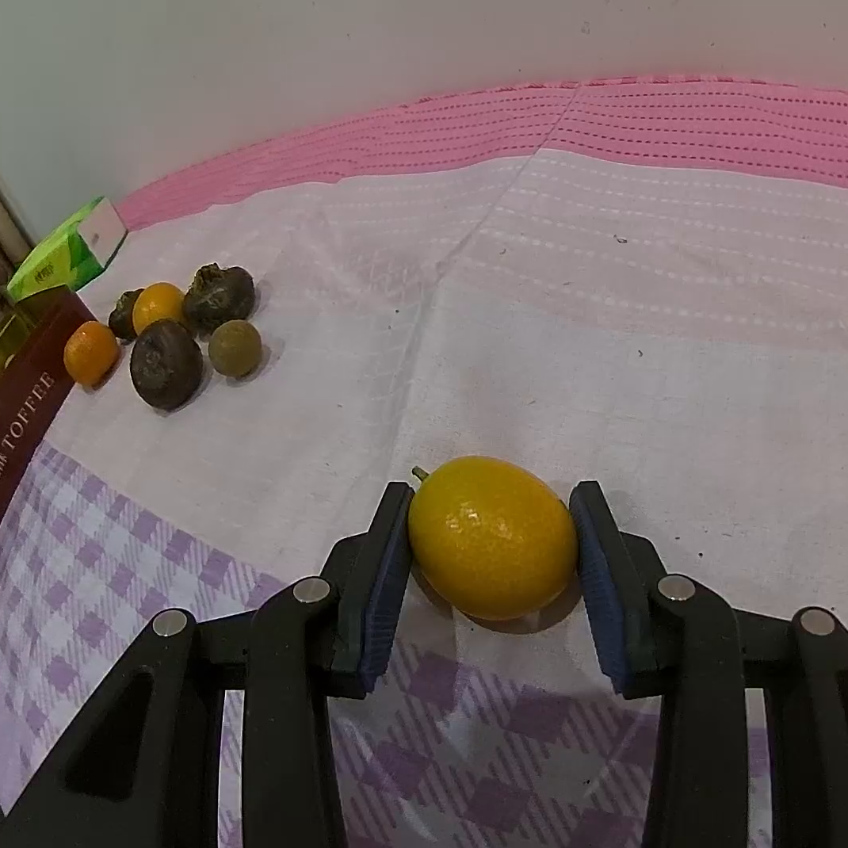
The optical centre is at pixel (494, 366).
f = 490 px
> position of the yellow lemon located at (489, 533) wrt camera, x forward, y right, z up, units inches?
(3.7, 0.0, -1.3)
